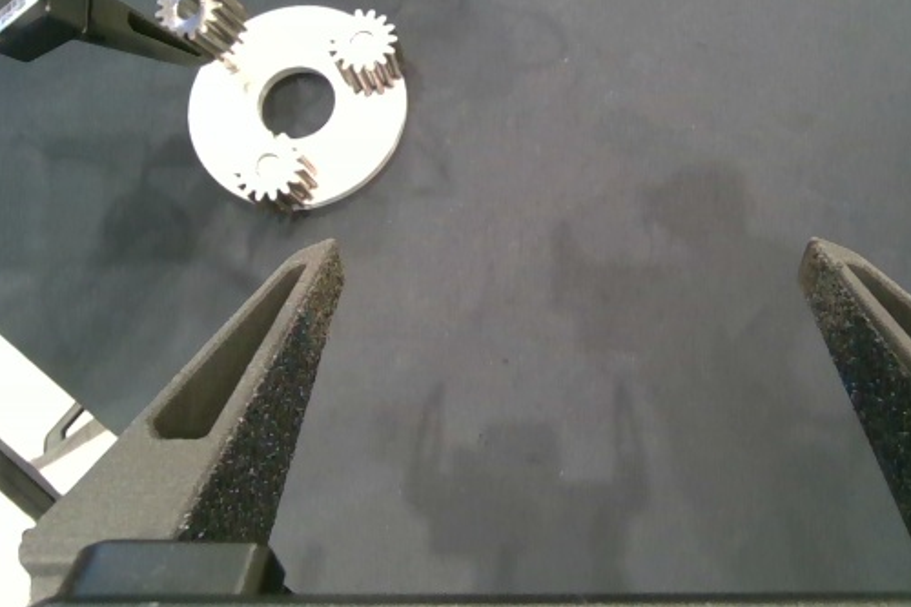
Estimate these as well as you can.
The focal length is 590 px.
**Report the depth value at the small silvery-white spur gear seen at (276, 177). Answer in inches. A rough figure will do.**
around 14 in

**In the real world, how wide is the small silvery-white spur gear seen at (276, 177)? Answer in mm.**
around 41 mm

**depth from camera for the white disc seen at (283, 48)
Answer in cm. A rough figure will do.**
around 38 cm

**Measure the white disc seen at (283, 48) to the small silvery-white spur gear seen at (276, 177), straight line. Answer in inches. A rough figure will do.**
around 4 in

